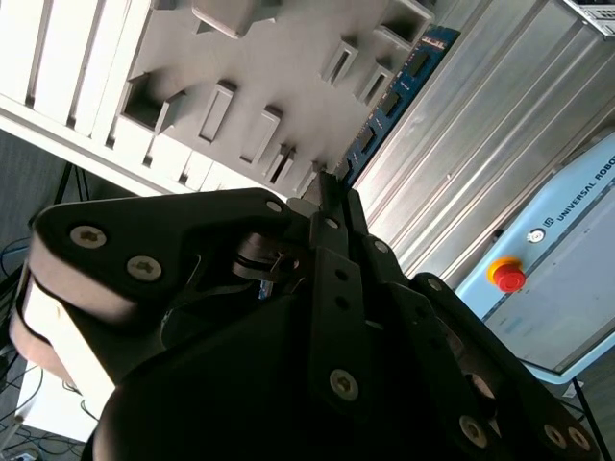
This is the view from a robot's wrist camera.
- What is the direct line distance between the ram at pixel (400,92) and the plate at pixel (279,57)?
A: 8.5 inches B: 19.3 inches C: 12.8 inches D: 5.7 inches
- A: 8.5 inches
